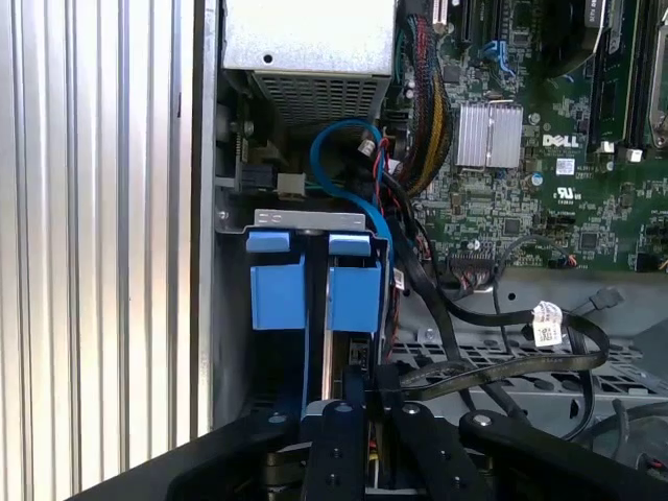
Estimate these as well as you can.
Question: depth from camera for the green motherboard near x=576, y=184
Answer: The camera is 29.5cm from the green motherboard near x=576, y=184.

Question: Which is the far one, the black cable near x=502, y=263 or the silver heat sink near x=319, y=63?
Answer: Farther: the black cable

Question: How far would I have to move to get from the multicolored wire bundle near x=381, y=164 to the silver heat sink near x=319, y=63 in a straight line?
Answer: 7.4cm

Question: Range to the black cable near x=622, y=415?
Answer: Maybe 19.0cm.

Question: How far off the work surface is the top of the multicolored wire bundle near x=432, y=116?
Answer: It reaches 9.6cm.

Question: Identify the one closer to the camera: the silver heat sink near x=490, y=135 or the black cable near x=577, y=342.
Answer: The black cable, by the look of it.

